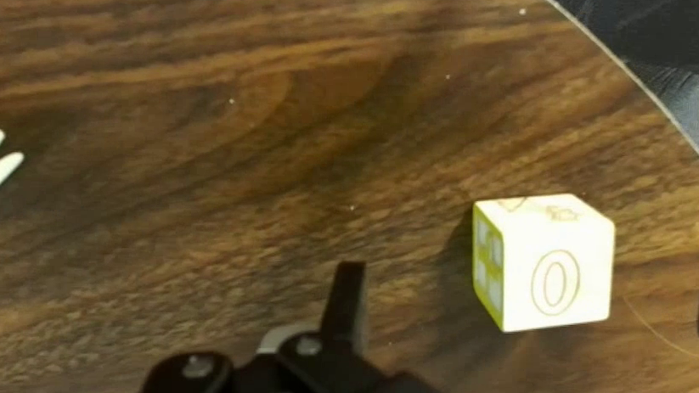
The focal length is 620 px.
| camera range to the block seen at 556,266 | 0.158 m |
| the spot at pixel 555,28 distance from viewpoint | 0.165 m |
| sensor-to-spot at pixel 19,367 distance | 0.187 m |
| estimated depth of the spot at pixel 53,125 | 0.165 m |
| closer: the spot at pixel 558,391 or the spot at pixel 339,154 | the spot at pixel 339,154 |
| depth to the spot at pixel 204,96 | 0.165 m |
